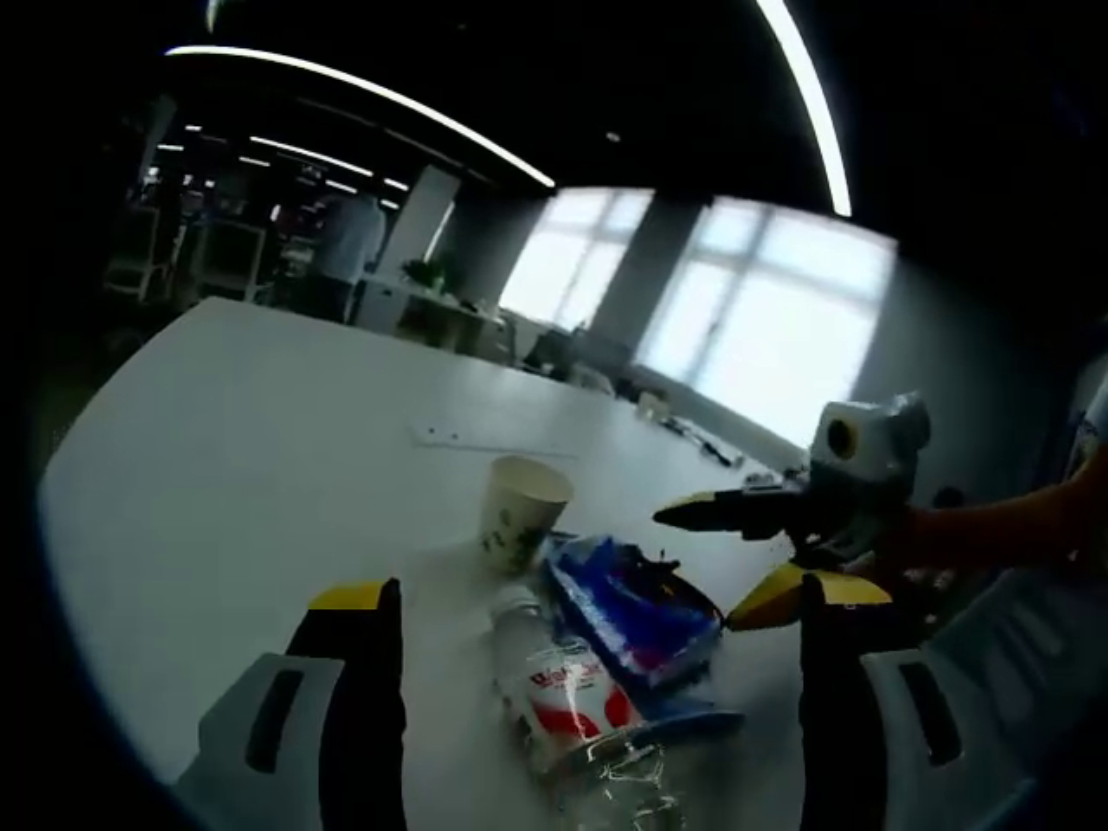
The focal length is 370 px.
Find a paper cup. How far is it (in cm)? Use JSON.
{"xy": [528, 506], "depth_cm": 24.9}
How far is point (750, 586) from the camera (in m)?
0.429
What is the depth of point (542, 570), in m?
0.299
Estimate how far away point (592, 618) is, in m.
0.230
